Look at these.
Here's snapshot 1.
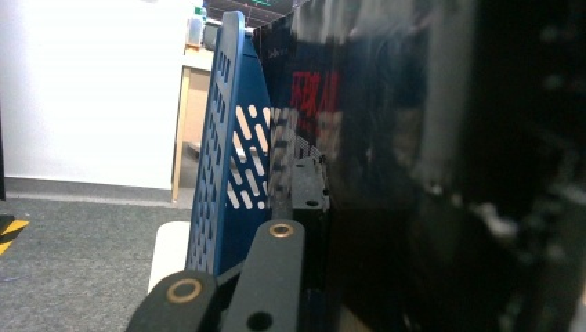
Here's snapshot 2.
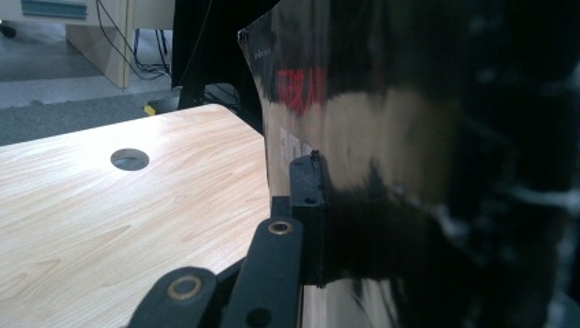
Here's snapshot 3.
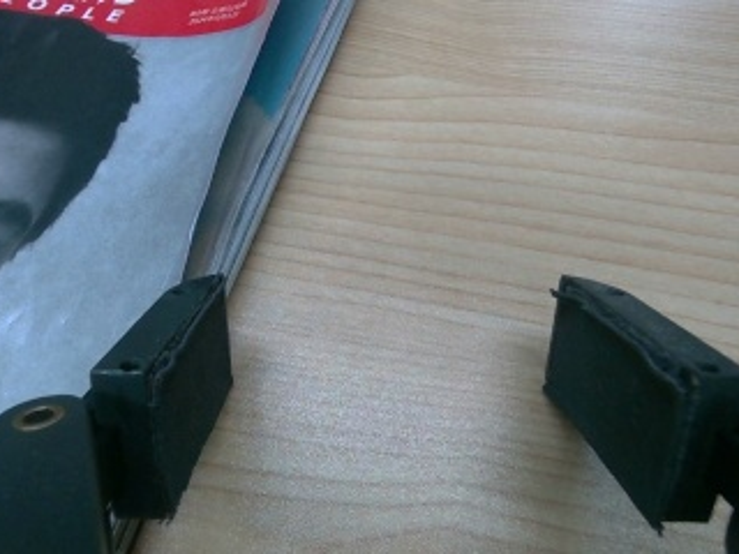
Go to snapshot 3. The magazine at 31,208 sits 0.12 meters from the camera.
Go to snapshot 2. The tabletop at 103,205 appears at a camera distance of 0.35 meters.
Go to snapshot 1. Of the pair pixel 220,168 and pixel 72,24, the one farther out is pixel 72,24.
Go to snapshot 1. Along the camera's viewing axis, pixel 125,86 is 1.25 meters out.
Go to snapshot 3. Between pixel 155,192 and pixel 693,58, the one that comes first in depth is pixel 155,192.
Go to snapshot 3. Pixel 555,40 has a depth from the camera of 0.16 meters.
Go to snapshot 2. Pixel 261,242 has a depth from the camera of 0.07 meters.
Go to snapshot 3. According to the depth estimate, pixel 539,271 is 0.12 meters from the camera.
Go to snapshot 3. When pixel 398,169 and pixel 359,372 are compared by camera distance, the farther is pixel 398,169.
